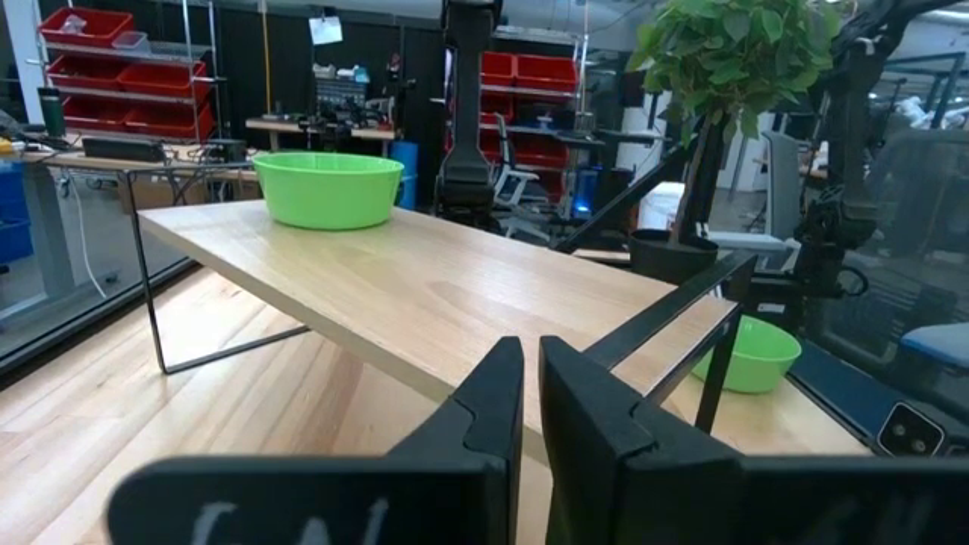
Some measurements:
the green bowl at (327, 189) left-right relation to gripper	left
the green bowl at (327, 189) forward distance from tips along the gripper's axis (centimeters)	27
